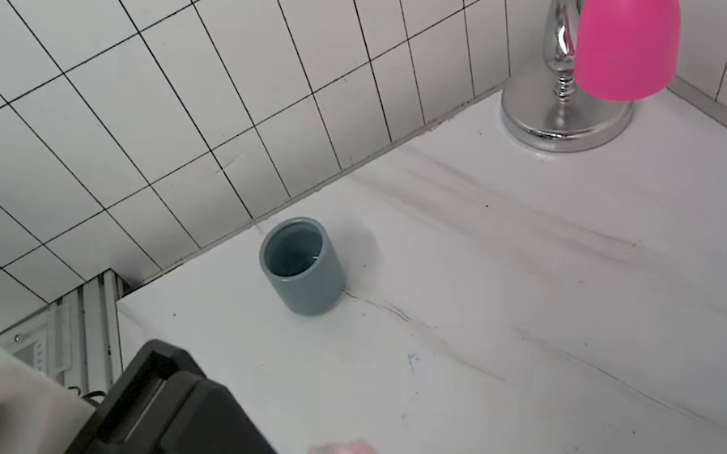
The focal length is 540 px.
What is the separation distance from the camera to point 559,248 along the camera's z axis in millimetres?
577

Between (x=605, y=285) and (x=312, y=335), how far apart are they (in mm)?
292

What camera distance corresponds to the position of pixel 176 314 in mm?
638

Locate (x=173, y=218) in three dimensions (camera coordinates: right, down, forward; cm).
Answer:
(-24.4, -1.2, 68.0)

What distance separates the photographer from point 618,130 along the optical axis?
2.087ft

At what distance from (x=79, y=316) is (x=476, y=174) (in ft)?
1.68

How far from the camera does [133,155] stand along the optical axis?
0.60m

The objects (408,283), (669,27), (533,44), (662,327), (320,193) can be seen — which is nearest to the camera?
(669,27)

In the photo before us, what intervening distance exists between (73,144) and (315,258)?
0.28m

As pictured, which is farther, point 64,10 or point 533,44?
point 533,44

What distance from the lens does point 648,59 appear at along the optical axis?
18.25 inches

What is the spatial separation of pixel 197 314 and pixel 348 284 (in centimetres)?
18.1

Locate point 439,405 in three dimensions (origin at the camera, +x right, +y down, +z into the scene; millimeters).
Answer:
(66, 149, 515)

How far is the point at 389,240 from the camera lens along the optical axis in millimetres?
627

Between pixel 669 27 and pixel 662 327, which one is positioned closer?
pixel 669 27

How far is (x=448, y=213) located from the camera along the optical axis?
0.63 m

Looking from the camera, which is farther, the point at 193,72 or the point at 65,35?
the point at 193,72

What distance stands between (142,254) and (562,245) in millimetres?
505

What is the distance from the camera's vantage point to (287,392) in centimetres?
55.5

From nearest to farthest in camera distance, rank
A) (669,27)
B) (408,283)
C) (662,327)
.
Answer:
(669,27), (662,327), (408,283)

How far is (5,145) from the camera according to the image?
1.717 ft

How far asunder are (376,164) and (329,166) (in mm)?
81

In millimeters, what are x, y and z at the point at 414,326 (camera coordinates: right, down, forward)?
(49, 91, 563)
